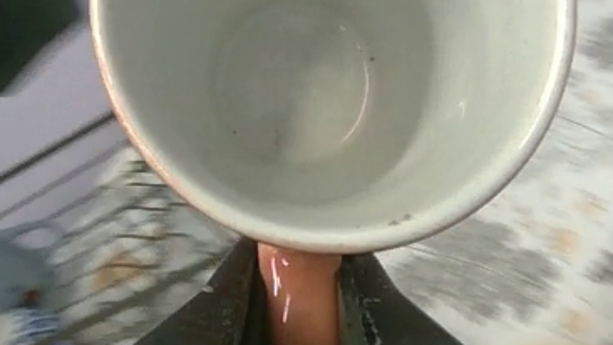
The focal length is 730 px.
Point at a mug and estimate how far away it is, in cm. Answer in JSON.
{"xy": [332, 2], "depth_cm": 16.1}
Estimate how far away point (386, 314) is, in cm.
9.6
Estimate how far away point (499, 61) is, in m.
0.11
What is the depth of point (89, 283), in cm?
71.6
